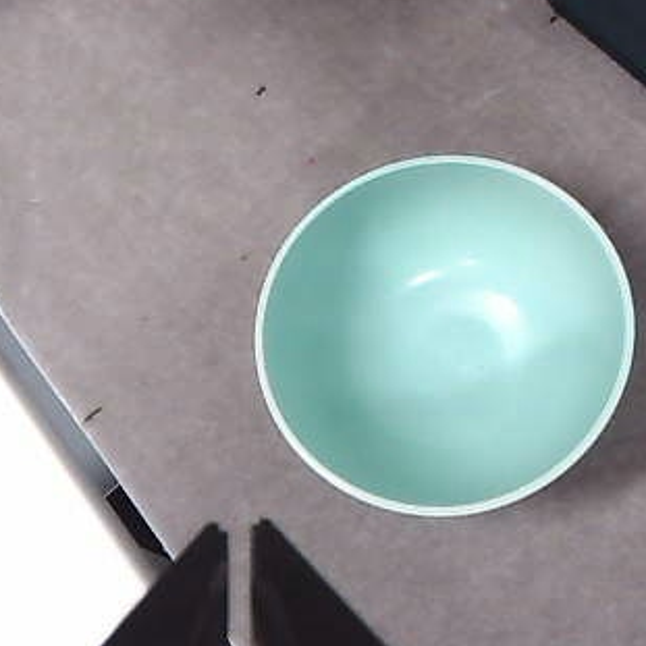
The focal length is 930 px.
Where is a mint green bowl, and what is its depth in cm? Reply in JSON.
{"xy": [447, 316], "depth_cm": 35.4}
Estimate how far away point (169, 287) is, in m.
0.40
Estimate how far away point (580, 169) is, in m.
0.36
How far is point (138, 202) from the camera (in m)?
0.41
